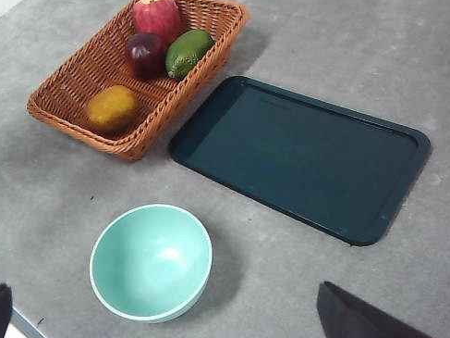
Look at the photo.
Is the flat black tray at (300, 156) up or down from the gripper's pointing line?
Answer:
down
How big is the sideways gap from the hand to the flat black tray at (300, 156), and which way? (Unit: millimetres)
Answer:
158 to the right
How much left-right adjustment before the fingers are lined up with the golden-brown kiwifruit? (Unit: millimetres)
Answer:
66 to the left
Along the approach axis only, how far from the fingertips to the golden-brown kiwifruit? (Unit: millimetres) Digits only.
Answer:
431
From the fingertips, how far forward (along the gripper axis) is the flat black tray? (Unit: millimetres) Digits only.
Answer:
364
